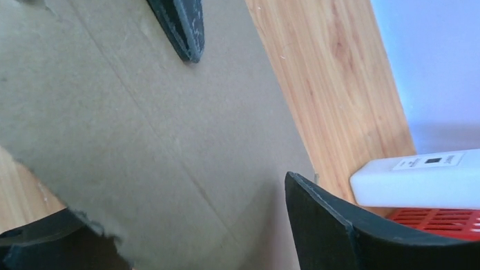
1. Mirror this picture across its vertical midline: is the red basket at [465, 224] now left or right of centre?
left
2. Would cropping away the right half of this picture keep the part of the red basket at [465, 224] in view?
no
3. Hand placement for shoving the white bottle at [459, 179] toward the gripper: left or right side of it, from the camera's view?
right
